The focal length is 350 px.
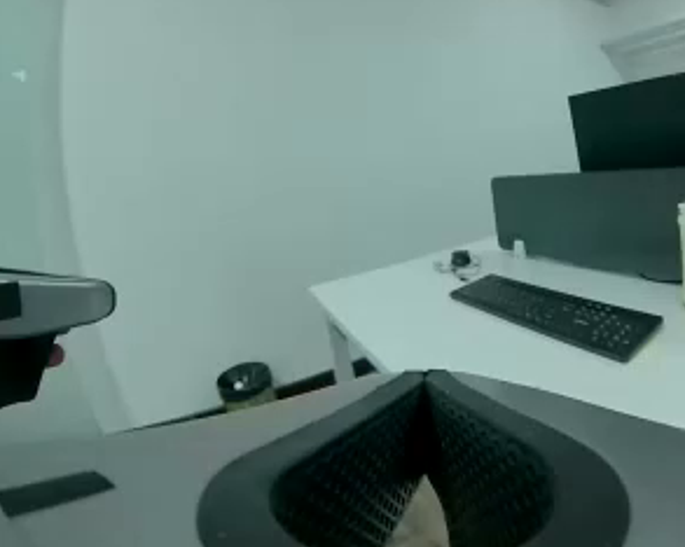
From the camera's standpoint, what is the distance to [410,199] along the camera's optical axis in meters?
1.865

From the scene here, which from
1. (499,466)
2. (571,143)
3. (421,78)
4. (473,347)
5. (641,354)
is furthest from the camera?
(571,143)

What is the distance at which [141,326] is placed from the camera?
1.575m

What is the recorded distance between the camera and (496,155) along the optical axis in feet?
6.598

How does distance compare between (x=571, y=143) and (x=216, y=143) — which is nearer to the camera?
(x=216, y=143)

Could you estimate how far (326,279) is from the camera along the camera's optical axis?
1792 millimetres

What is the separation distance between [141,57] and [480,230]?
2025 mm

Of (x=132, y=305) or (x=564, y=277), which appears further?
(x=132, y=305)

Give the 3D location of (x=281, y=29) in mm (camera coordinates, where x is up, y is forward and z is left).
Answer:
(1176, 1519, 360)

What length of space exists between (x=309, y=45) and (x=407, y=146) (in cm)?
74.4

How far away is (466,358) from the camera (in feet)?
1.867

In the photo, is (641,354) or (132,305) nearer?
(641,354)

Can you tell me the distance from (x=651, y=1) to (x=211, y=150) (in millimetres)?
3874

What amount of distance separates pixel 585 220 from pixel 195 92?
1.635m

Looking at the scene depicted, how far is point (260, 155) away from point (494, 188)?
1.082 m

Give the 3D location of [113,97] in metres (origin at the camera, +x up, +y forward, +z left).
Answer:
(0.705, 1.371, 1.047)

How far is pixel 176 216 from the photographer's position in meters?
1.547

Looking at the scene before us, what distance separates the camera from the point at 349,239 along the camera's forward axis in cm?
179.4

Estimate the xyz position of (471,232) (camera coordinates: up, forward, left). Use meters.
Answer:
(0.231, 2.018, -0.764)

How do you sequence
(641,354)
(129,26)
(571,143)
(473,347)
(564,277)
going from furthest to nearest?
(571,143) > (129,26) > (564,277) > (473,347) > (641,354)

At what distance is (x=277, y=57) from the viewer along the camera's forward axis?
5.049 feet

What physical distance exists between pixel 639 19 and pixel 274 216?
3702 millimetres

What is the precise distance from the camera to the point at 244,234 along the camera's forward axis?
1.645 m
